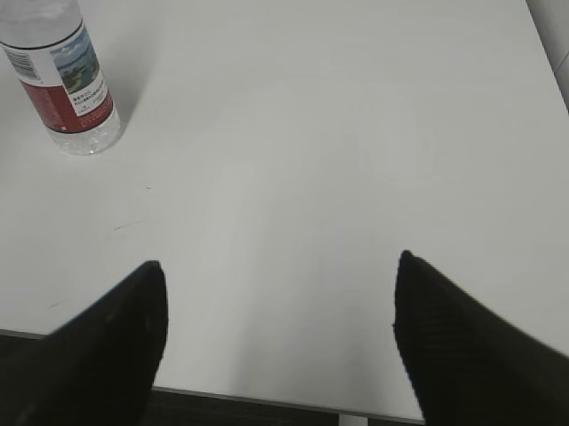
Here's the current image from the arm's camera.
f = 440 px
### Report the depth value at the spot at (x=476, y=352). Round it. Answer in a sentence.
In camera coordinates, the spot at (x=476, y=352) has a depth of 3 inches.

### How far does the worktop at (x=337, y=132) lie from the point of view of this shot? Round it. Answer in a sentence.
Relative to the camera, the worktop at (x=337, y=132) sits at a depth of 18 inches.

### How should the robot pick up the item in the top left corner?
Grip it around its sides gently so that the thin walls don't get crushed.

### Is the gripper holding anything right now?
No, nothing is between its fingers.

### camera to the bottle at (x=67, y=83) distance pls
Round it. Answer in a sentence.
The bottle at (x=67, y=83) has a depth from the camera of 14 inches.

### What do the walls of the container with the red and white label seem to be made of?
They seem to be made of clear plastic.

